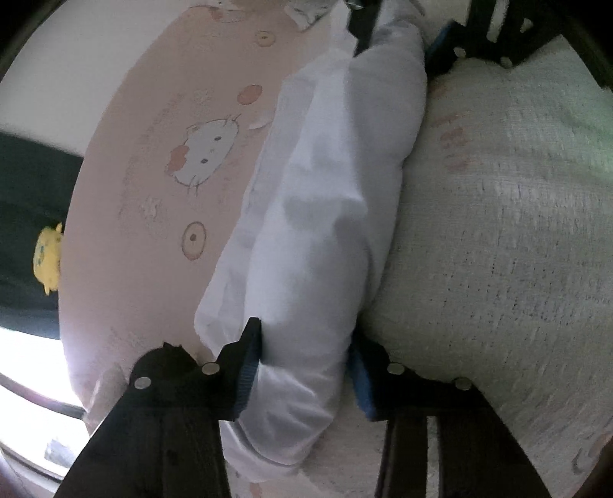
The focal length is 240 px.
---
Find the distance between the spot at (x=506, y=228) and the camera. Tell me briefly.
Depth: 72 millimeters.
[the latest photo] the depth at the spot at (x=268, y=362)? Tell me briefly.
Roughly 112 millimeters.
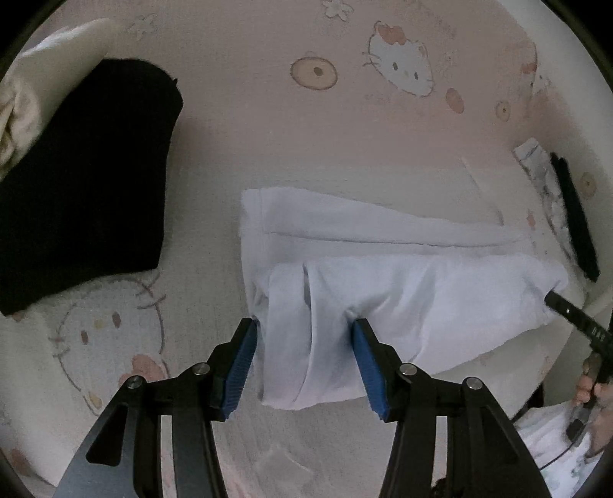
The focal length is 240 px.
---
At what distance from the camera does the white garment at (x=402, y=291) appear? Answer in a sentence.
The camera is 152 millimeters from the white garment at (x=402, y=291).
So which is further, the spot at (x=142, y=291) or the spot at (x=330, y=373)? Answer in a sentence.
The spot at (x=142, y=291) is further away.
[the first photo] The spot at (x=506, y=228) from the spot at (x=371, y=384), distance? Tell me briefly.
84 millimeters or so.
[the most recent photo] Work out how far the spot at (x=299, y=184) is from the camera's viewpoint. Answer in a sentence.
It's about 232 millimeters away.
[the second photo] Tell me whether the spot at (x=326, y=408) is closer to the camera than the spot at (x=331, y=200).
yes
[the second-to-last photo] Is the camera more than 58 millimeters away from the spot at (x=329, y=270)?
yes
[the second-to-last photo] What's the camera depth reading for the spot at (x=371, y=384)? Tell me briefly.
Roughly 73 millimeters.
